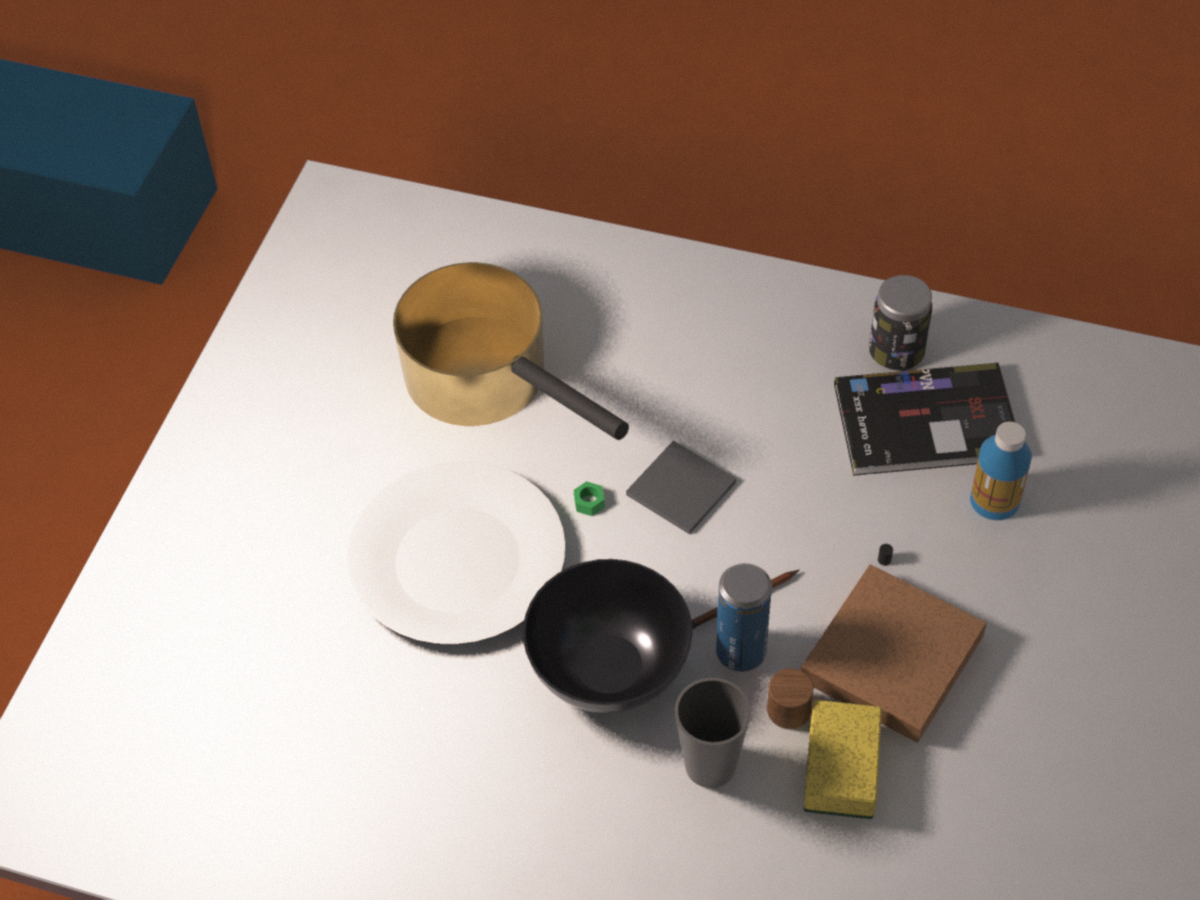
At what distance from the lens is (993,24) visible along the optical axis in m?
3.855

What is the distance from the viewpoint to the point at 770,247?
3.517 metres

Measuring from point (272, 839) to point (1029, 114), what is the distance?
2340mm

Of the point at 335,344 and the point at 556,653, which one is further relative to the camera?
the point at 335,344

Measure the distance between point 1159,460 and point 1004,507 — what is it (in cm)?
20.4

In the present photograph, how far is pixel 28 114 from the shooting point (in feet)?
11.253

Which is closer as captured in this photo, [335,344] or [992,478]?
[992,478]

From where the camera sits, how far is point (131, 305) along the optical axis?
347.3 cm

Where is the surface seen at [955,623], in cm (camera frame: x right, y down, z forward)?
(37.1, 18.1, 203.1)

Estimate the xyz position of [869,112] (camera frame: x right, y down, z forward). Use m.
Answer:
(0.514, -0.644, 3.716)

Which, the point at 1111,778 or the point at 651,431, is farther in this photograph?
the point at 651,431

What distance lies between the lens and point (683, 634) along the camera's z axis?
200.9cm

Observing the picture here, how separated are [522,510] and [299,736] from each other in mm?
351

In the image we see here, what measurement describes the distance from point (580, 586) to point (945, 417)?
0.477 meters

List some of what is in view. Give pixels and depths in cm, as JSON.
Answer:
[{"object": "bottle", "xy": [1001, 473], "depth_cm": 207.3}, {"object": "nut", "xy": [589, 491], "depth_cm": 216.9}]

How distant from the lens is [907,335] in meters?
2.212

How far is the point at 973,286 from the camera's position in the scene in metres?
3.450

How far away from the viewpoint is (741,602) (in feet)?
6.333
